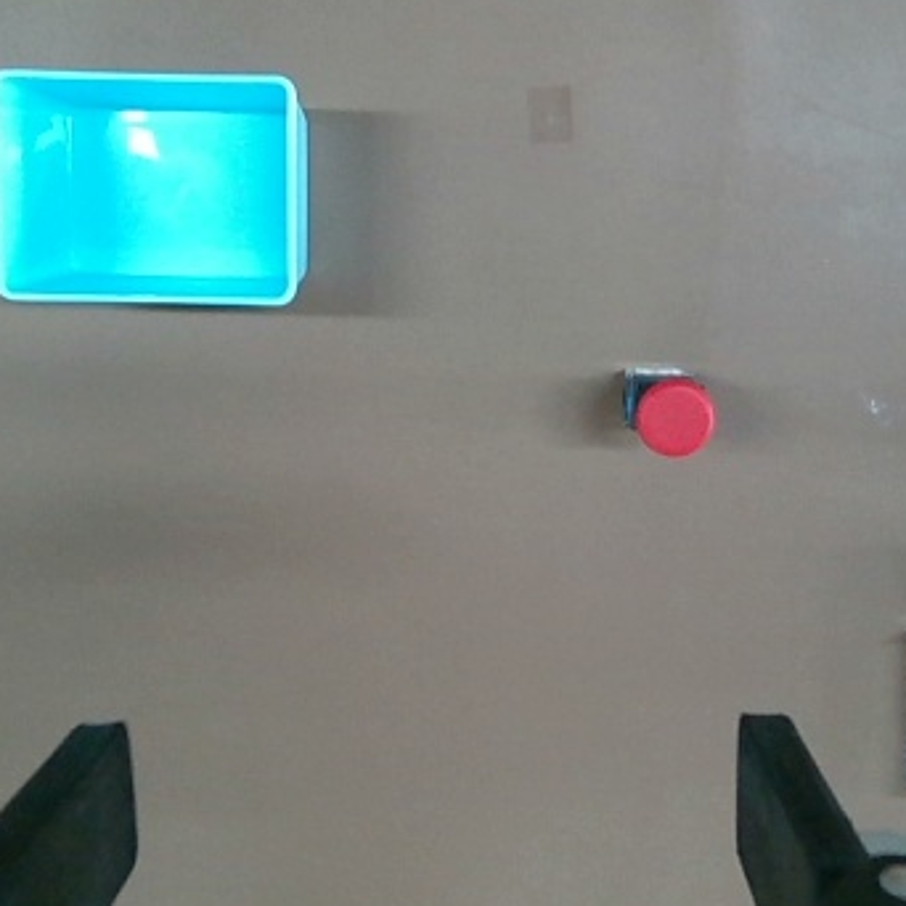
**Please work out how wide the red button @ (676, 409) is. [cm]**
3.7 centimetres.

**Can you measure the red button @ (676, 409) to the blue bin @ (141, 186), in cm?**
30.9 centimetres.

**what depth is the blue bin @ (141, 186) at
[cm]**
55.6 centimetres.

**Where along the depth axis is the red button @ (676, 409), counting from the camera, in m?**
0.496 metres.

